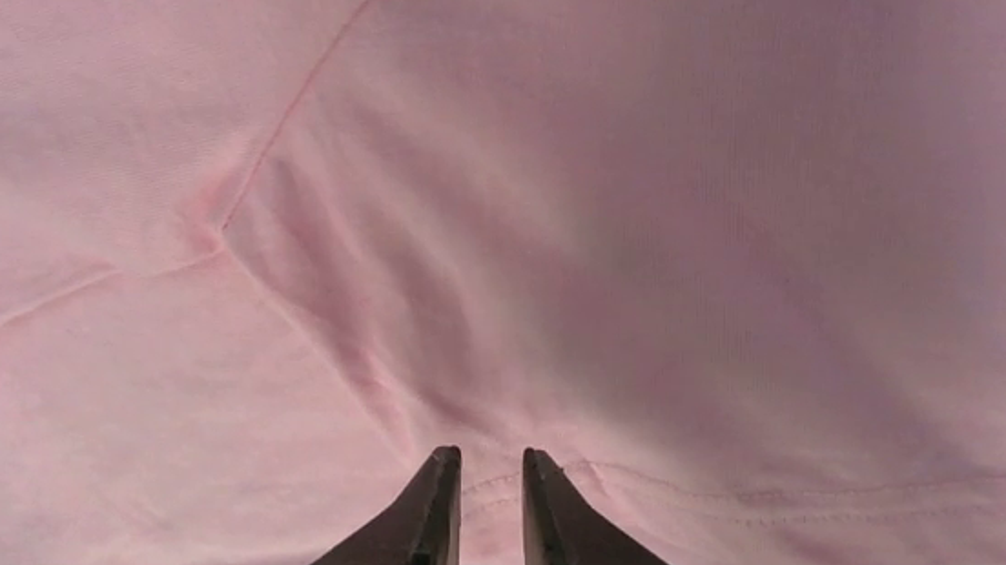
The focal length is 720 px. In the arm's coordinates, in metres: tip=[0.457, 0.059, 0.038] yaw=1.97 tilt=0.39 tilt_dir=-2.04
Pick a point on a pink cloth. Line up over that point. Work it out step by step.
Pink cloth: at (686, 208)
Spot straight below the gripper: (512, 407)
Error right in the image: about 0.033 m
Error up in the image: about 0.051 m
Image right, in the arm's axes = (cos(yaw), sin(yaw)) = (cos(1.97), sin(1.97)) = (-0.389, 0.921)
Image up, in the arm's axes = (-sin(yaw), cos(yaw)) = (-0.921, -0.389)
Move = error right * image right + error up * image up = 0.033 * (-0.389, 0.921) + 0.051 * (-0.921, -0.389) = (-0.060, 0.011) m
Target = tip + move = (0.457, 0.059) + (-0.060, 0.011) = (0.397, 0.070) m
Distance to move = sqrt((-0.060)^2 + 0.011^2) = 0.061 m
Lined up before moving (within 0.02 m)? 0.061 >= 0.02, so no
